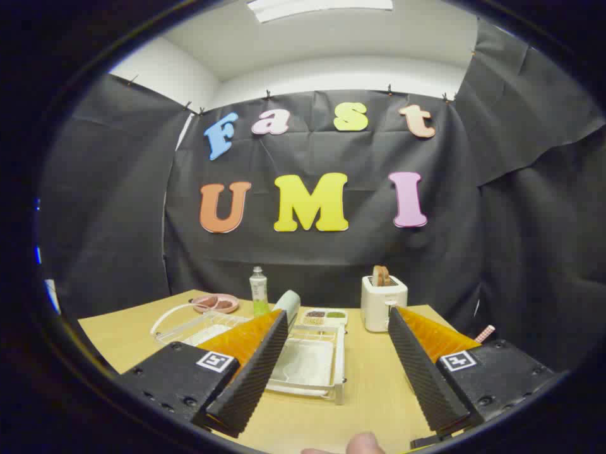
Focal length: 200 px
> Between the surface at (473, 177) and the surface at (233, 110), what's closest to the camera?
The surface at (473, 177)
> camera to the surface at (454, 231) distance pls
Give it in centimetres.
80.3 cm
> closer one? the surface at (510, 226) / the surface at (481, 203)
The surface at (510, 226)
> Depth to the surface at (320, 195), please. Give it in centimetres.
98.1 cm
> Based on this photo, what's the distance between the surface at (510, 226) and the surface at (473, 177), in centimetres?
39.2 cm
> Report the depth value at the surface at (202, 197). Give it in centimetres.
107.2 cm
> What's the length of the vector from the surface at (233, 110) to the surface at (320, 195), in centimetres?
97.4 cm
